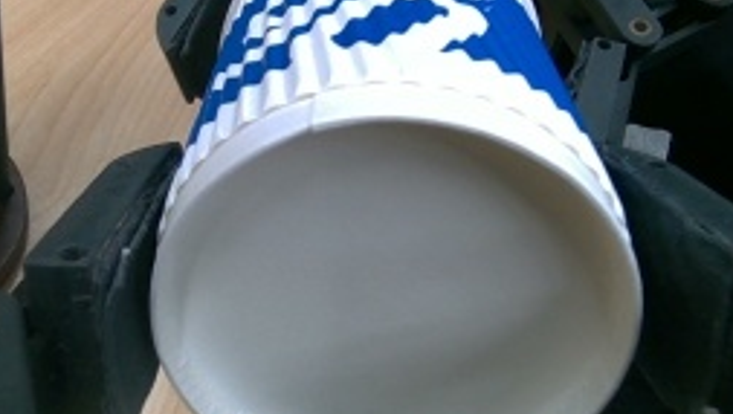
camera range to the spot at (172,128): 29 cm
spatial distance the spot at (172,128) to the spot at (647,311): 25 cm
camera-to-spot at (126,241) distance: 7 cm
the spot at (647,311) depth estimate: 9 cm
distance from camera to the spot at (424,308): 8 cm
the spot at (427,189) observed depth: 7 cm
